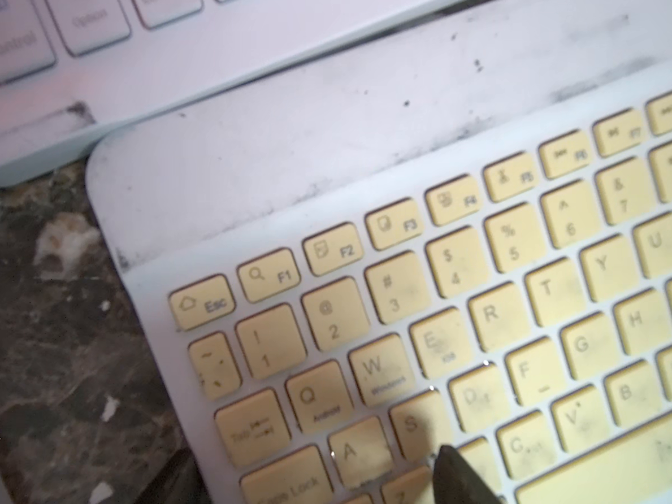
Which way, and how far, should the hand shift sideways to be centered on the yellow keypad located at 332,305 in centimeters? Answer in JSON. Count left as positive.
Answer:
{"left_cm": -0.4}
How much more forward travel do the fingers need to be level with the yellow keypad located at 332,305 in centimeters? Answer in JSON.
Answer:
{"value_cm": 1.2}
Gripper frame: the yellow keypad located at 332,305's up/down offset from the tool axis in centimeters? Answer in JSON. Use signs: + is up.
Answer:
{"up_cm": 3.7}
